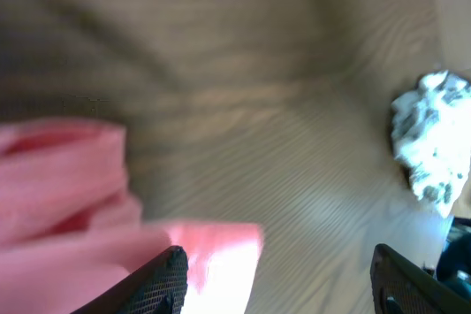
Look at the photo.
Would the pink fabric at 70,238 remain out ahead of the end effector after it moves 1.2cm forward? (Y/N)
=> Y
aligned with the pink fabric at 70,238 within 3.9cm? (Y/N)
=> N
